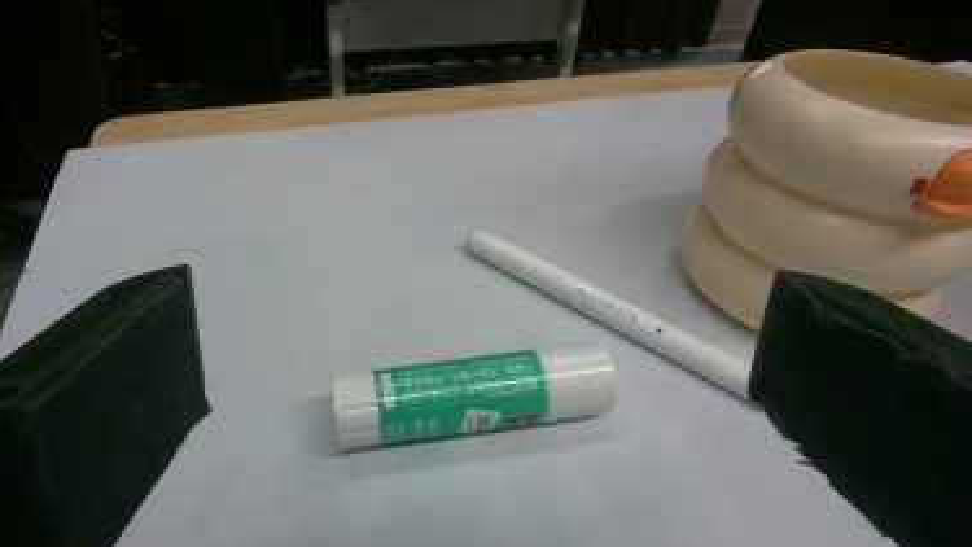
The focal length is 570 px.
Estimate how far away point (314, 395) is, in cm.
21.0
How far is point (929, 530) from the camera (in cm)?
6.1
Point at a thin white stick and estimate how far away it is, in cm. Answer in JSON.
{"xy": [607, 309], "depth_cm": 23.8}
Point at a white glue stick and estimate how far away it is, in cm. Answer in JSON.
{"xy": [475, 392], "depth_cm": 18.6}
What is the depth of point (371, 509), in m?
0.176
